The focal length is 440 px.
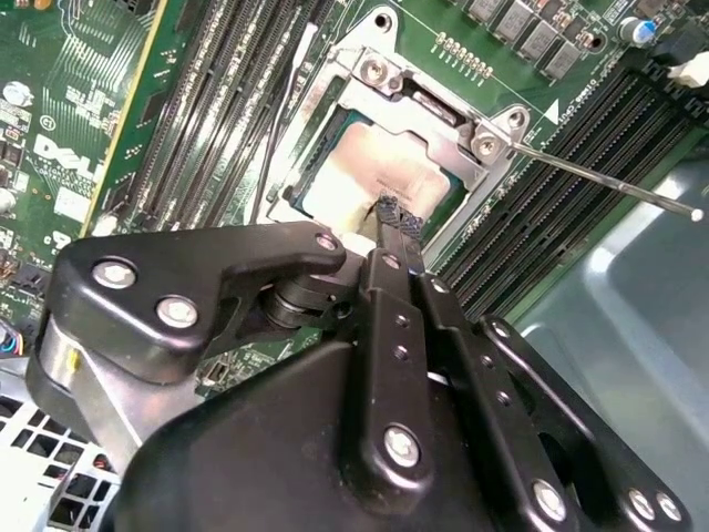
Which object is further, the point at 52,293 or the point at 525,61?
the point at 525,61

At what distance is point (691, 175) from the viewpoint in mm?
159

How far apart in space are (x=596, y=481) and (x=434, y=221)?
10.3cm

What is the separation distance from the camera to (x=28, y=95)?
0.15 meters

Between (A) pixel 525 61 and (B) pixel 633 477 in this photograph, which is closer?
(B) pixel 633 477

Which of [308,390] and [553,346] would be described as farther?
[553,346]

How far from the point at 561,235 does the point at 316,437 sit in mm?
146

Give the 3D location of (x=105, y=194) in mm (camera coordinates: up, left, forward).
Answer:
(22, 77, 137)

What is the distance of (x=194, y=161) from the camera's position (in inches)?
6.15

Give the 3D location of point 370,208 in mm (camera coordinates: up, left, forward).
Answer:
(20, -7, 161)

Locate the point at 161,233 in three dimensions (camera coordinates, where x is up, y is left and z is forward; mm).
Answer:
(6, 37, 84)

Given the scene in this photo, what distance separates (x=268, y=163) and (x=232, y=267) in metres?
0.08

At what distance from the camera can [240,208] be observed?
0.550 ft

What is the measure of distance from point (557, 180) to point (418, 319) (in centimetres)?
9.9

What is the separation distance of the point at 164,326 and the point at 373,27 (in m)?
0.11

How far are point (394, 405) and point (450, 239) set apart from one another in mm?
115

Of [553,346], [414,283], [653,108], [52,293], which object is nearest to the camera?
[52,293]

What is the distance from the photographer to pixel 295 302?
108 mm

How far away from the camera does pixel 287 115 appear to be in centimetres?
15.0

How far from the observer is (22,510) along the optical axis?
20.2 cm

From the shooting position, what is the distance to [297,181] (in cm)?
15.8

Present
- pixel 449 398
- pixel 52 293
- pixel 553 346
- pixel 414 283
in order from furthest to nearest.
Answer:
pixel 553 346 → pixel 414 283 → pixel 449 398 → pixel 52 293

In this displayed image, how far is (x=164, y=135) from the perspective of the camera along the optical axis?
15.1 cm
